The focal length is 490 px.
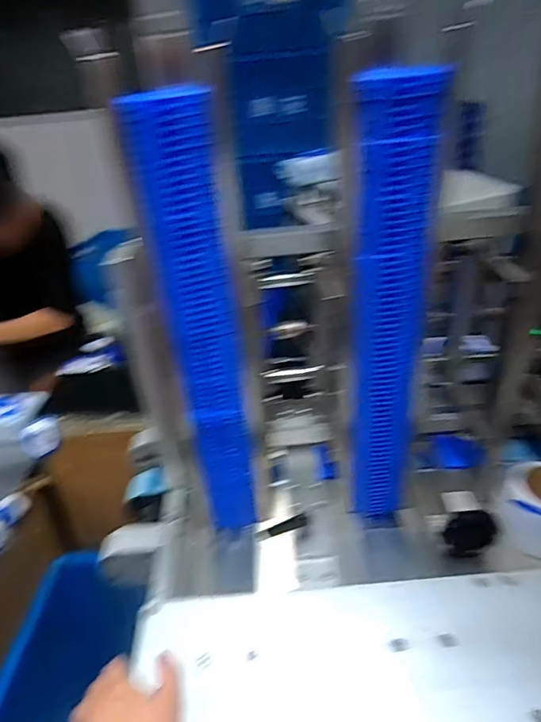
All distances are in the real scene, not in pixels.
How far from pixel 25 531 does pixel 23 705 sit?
33.2 centimetres

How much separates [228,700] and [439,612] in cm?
24.2

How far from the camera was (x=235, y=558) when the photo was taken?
2.187ft

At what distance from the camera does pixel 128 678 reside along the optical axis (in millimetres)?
477

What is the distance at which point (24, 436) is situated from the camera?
1.07 m

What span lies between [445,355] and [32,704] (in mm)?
1065

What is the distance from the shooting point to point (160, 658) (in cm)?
49.8

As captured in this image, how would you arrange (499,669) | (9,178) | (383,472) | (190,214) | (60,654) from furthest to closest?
(9,178), (60,654), (383,472), (499,669), (190,214)

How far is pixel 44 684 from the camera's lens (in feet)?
3.40

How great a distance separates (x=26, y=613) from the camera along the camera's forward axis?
1045 mm

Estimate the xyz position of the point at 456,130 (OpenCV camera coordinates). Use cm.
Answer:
(63.9, -79.1, 168.1)

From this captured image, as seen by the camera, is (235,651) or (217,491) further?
(217,491)

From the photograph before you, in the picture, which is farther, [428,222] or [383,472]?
[383,472]

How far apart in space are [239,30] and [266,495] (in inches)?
91.87

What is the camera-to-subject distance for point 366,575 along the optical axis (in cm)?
64.2

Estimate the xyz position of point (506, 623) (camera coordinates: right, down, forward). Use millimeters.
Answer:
(254, 282, 526)

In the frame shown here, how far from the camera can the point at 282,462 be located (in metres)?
0.74

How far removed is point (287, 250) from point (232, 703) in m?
0.50

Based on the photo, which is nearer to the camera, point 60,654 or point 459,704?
point 459,704

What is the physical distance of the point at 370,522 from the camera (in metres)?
0.67

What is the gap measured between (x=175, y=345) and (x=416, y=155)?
0.30 metres

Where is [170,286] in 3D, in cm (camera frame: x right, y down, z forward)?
(-10.0, -7.5, 49.4)

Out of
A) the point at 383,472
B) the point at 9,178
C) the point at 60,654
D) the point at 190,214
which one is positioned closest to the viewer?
the point at 190,214
